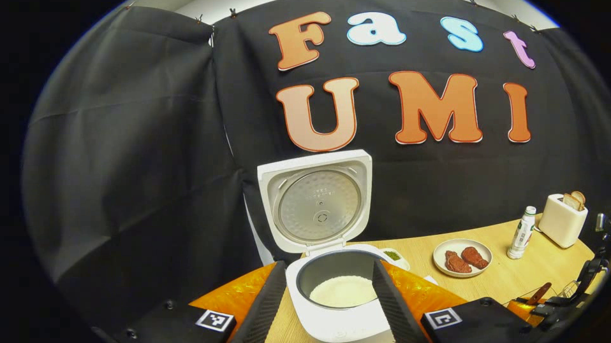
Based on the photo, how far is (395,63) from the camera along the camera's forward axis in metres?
0.61

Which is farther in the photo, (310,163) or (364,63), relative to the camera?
(364,63)

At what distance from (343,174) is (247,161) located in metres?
0.66

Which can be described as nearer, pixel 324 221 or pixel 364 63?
pixel 324 221

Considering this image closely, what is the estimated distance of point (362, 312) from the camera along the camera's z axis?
0.784ft

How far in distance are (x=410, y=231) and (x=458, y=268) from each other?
0.35 metres

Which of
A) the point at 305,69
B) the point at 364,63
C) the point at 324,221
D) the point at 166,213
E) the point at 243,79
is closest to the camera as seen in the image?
the point at 324,221

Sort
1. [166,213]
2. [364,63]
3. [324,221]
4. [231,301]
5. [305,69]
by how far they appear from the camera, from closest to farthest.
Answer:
[231,301] < [324,221] < [166,213] < [364,63] < [305,69]

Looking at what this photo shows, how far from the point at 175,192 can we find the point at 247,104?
0.56 meters

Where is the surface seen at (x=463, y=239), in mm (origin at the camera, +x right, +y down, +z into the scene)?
(532, 256, 497)

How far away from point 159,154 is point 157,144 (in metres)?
0.04

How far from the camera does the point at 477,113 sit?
1.762 feet

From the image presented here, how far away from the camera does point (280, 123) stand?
873 millimetres

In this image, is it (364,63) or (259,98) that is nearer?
(364,63)

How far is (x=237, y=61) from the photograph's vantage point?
84.5 cm

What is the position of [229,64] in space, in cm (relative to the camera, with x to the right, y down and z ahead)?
(-39.5, -61.8, 85.2)

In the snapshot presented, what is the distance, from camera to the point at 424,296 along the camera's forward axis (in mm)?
75

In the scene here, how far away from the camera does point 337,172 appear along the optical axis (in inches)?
16.21

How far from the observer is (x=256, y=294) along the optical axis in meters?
0.09

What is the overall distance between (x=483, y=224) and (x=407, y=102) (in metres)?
0.67

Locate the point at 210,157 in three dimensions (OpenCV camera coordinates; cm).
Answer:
(-41.5, -7.4, 82.2)

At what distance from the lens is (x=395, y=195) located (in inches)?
28.81

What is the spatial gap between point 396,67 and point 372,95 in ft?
0.55
